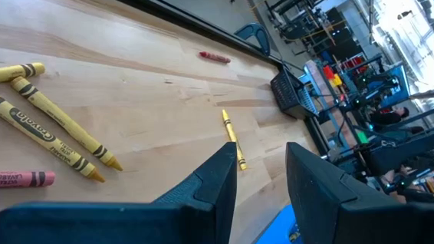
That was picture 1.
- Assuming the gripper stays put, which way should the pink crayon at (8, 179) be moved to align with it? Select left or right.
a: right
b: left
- a
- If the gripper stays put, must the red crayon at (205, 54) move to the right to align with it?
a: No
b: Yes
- b
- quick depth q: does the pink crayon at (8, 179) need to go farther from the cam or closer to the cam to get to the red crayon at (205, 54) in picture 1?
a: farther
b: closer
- a
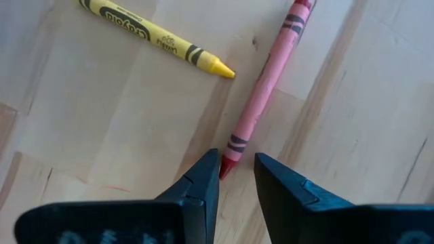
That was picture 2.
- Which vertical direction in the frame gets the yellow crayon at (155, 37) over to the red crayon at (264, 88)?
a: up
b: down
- b
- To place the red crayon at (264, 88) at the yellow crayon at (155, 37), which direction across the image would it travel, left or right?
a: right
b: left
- b
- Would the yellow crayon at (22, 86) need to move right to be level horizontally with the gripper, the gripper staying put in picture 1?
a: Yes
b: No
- a
